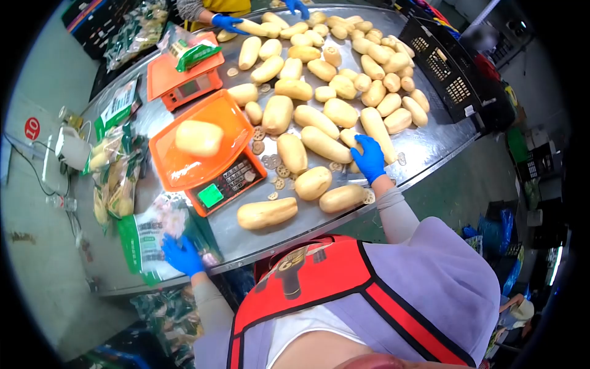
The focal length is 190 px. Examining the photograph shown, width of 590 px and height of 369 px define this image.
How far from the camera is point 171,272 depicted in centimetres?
46.8

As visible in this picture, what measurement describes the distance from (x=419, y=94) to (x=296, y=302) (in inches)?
31.43

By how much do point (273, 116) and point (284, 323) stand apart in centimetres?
50.9

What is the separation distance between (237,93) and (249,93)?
36 mm

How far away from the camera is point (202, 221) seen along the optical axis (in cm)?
51.2

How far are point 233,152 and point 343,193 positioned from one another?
1.036 ft

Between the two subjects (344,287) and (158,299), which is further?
(158,299)

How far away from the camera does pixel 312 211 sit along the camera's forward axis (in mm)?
555

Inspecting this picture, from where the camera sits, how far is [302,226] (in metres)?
0.550

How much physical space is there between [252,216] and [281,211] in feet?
0.261

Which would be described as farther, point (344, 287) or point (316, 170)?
point (316, 170)

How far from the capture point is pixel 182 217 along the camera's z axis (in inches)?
19.57

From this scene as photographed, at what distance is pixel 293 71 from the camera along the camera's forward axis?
58.0 cm

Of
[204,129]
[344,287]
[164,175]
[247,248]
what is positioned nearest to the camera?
[344,287]

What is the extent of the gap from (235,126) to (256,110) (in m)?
0.125

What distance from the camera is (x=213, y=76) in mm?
544

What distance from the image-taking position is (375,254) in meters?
0.228

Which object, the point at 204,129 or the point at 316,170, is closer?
the point at 204,129

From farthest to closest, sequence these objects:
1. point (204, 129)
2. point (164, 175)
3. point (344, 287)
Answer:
1. point (164, 175)
2. point (204, 129)
3. point (344, 287)

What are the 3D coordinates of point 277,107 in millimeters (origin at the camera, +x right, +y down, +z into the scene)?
(-30, -220, 532)

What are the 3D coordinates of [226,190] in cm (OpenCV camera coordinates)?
(-16.9, 2.6, 51.2)

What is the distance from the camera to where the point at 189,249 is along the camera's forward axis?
18.92 inches

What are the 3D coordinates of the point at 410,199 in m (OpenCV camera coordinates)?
(1.028, 0.146, 1.335)
